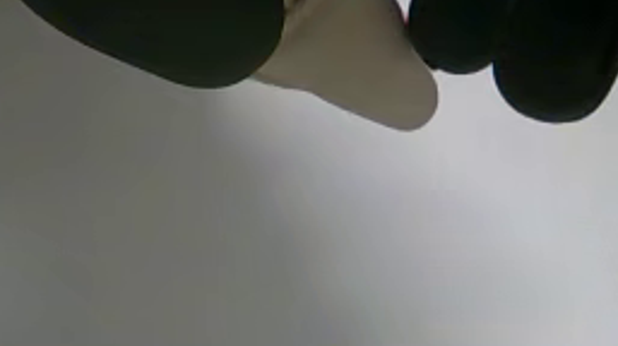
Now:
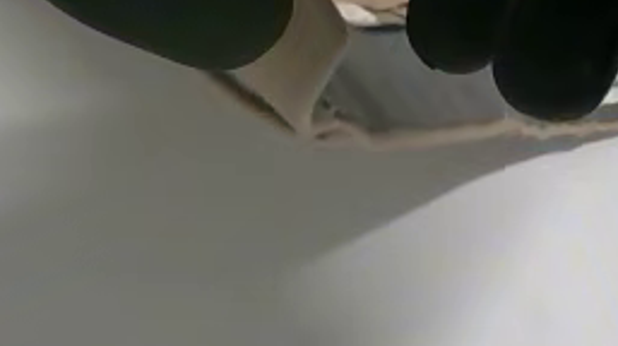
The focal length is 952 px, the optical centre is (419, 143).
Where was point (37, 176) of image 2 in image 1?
out of view
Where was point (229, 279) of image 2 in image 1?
out of view
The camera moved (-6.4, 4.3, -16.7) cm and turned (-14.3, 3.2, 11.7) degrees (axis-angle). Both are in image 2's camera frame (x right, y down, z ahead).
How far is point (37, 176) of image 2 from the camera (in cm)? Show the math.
In image 1: out of view, so can't triangulate
Depth ≈ 19.3 cm
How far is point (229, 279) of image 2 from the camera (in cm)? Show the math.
In image 1: out of view, so can't triangulate
Depth ≈ 21.0 cm
